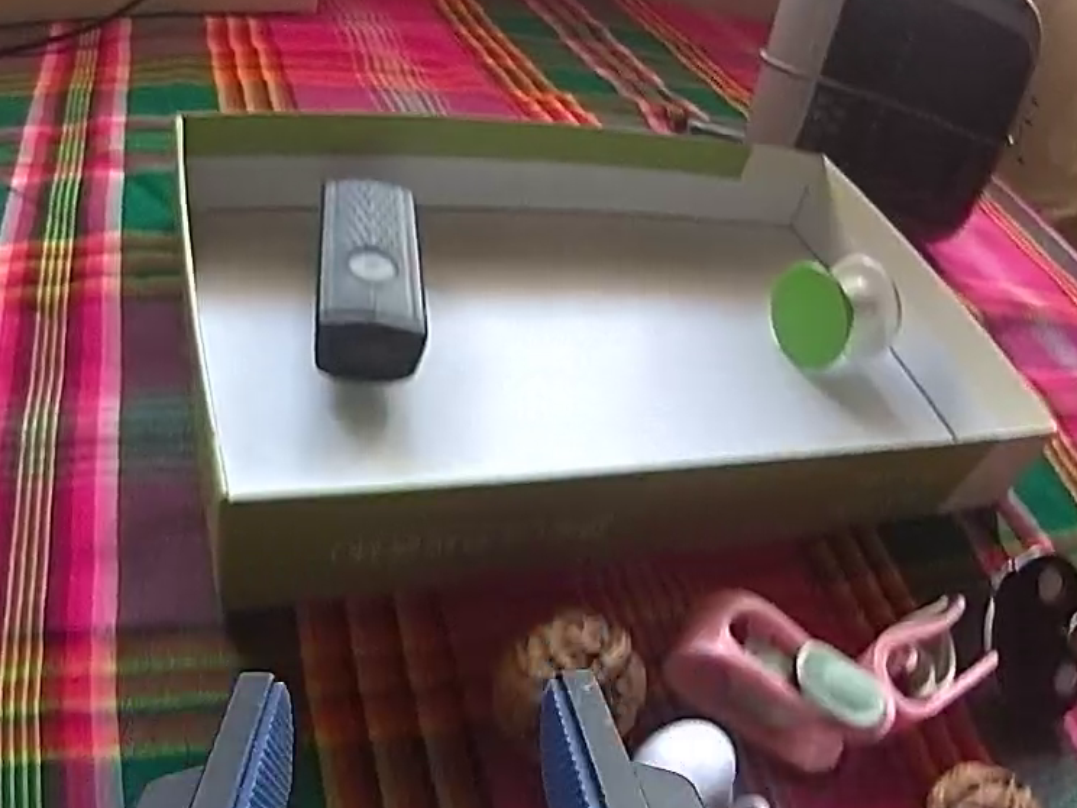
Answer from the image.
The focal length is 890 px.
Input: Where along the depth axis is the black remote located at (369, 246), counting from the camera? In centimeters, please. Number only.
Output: 23
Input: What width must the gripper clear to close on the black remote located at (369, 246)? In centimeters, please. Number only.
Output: 3
